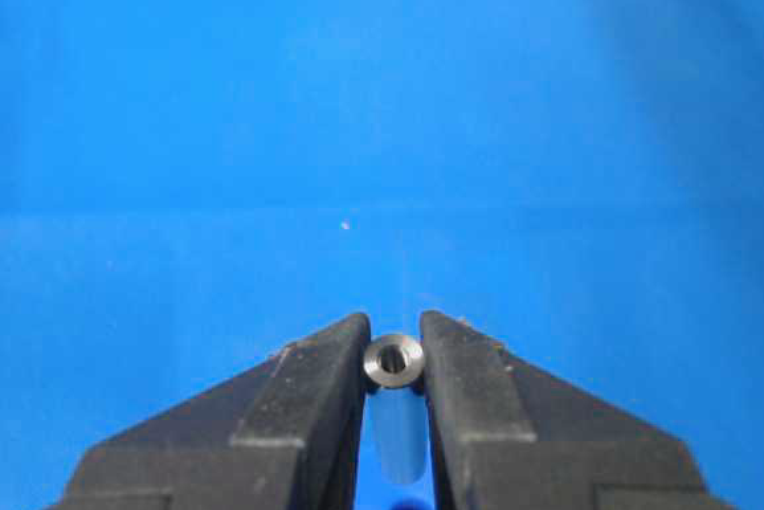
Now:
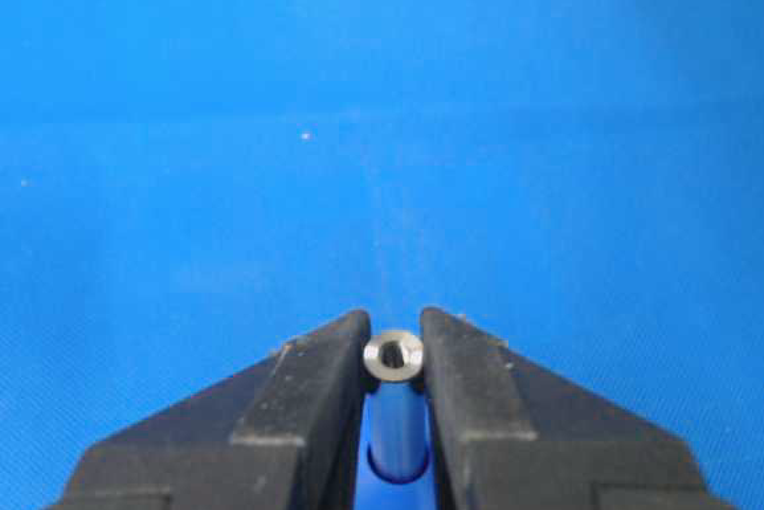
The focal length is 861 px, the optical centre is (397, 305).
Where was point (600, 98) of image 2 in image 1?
[601, 198]
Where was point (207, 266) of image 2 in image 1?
[255, 344]
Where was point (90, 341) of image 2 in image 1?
[157, 406]
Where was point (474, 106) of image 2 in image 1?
[490, 203]
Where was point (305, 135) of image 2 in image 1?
[342, 226]
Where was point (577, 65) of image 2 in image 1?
[583, 166]
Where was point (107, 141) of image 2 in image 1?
[174, 227]
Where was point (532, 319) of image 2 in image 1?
hidden
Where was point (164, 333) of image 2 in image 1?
hidden
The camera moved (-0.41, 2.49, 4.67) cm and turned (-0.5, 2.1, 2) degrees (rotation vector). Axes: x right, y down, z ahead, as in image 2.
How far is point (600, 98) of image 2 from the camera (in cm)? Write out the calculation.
Same point in image 1: (601, 198)
Lens distortion: small
With the camera's turn undone = (601, 198) rotated by (0.5, -2.1, -2) degrees = (564, 185)
Disparity in y = 185 − 98 = 87 px
Pixels from centre = 185 − 305 = -120 px
Depth = (focal length × move down − pixels from centre × move ahead) / disparity = (861 × 2.49 − (-120) × 4.67) / 87 = (2143.89 − (-560.4)) / 87 = 2704.29 / 87 = 31.1 cm
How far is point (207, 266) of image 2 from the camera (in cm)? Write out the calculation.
Same point in image 1: (255, 344)
Lens distortion: small
With the camera's turn undone = (255, 344) rotated by (0.5, -2.1, -2) degrees = (224, 342)
Disparity in y = 342 − 266 = 76 px
Pixels from centre = 342 − 305 = 37 px
Depth = (focal length × move down − pixels from centre × move ahead) / disparity = (861 × 2.49 − 37 × 4.67) / 76 = (2143.89 − 172.79) / 76 = 1971.1 / 76 = 25.9 cm
